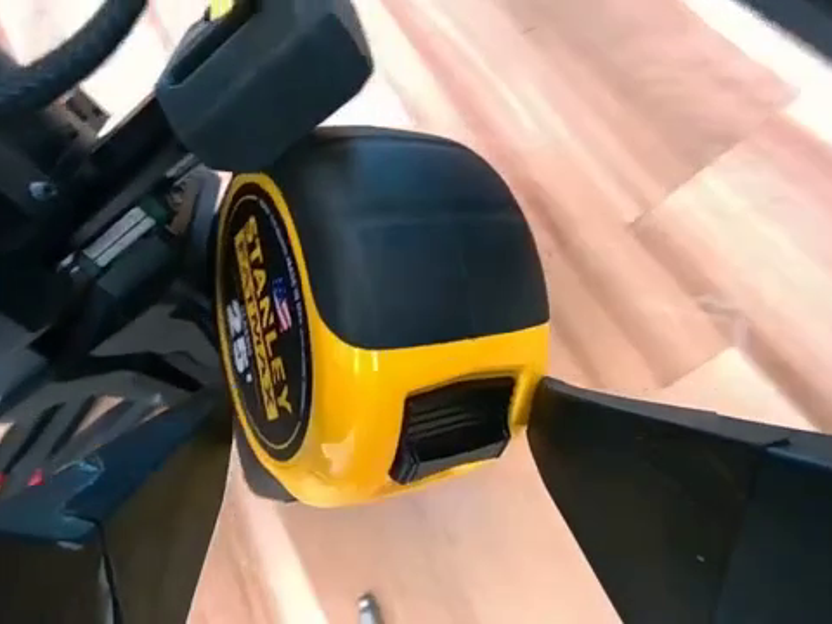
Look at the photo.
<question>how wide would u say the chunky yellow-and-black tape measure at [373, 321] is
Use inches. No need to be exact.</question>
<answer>It's about 3 in across.</answer>
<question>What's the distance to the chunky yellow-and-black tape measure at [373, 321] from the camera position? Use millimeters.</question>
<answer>89 mm, roughly.</answer>
